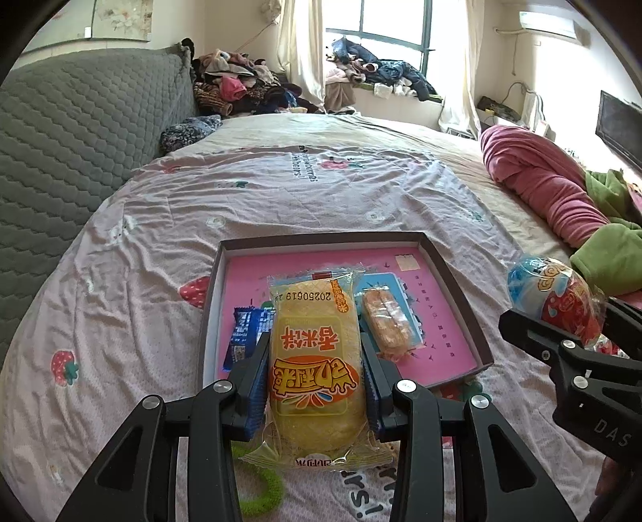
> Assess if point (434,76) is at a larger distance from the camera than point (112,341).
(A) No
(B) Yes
(B) Yes
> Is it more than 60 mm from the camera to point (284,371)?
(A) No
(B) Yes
(B) Yes
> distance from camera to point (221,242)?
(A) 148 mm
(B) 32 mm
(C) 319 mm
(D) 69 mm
(C) 319 mm
